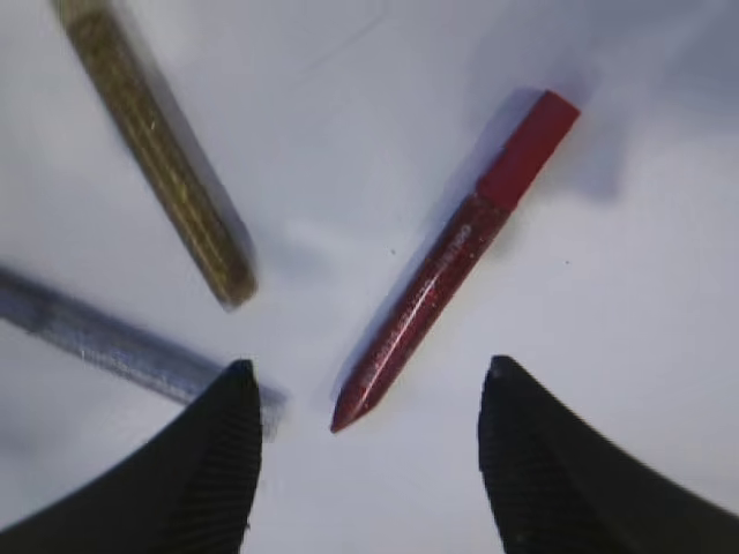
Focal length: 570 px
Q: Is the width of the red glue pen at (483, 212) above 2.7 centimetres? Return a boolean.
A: false
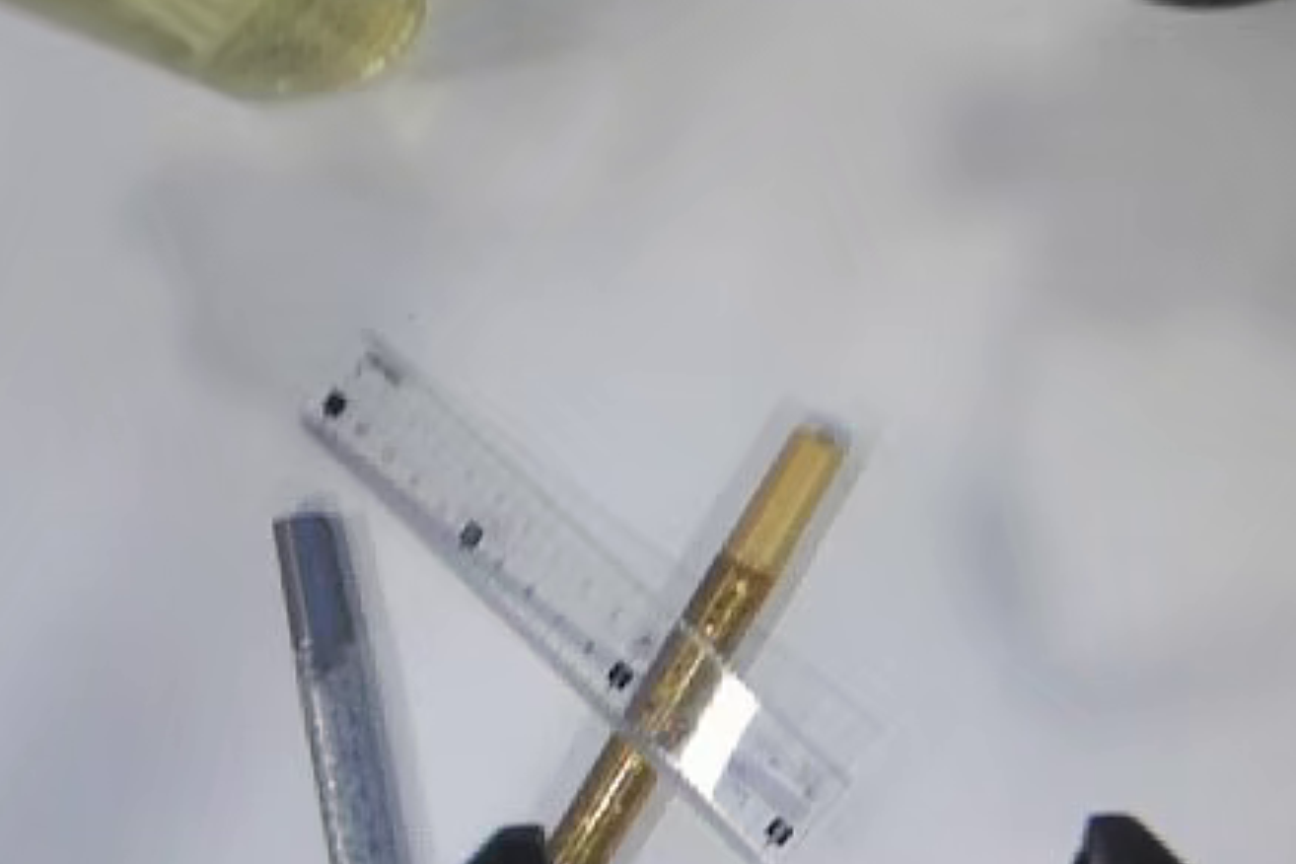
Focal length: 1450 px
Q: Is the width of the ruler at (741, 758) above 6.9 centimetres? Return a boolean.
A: false
